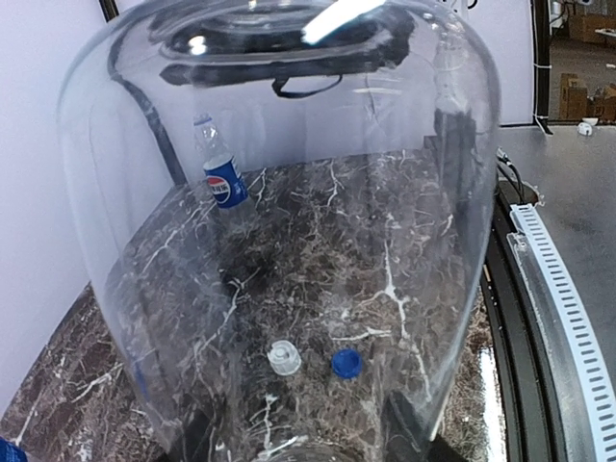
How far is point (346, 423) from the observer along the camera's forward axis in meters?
0.275

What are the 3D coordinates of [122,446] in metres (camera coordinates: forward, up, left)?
(0.293, -0.252, 0.208)

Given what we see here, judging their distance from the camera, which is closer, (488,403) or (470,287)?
(488,403)

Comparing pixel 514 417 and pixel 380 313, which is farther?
pixel 380 313

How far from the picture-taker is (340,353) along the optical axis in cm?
33.3

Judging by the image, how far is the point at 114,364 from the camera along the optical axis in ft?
1.323

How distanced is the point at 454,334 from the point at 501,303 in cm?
7.2

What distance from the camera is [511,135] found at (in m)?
0.626

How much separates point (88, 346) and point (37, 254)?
0.225 m

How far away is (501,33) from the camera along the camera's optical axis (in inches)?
21.49

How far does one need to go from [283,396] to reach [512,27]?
2.683 feet

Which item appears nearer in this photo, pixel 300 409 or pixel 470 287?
pixel 300 409

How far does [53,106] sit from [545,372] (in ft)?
3.033

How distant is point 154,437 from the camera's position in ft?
0.988

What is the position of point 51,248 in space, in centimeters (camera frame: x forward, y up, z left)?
(53.6, -3.5, 50.0)

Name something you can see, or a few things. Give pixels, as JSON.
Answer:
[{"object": "uncapped clear unlabelled plastic bottle", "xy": [289, 241]}]

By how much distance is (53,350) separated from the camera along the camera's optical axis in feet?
1.470

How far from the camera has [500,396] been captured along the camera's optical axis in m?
0.249
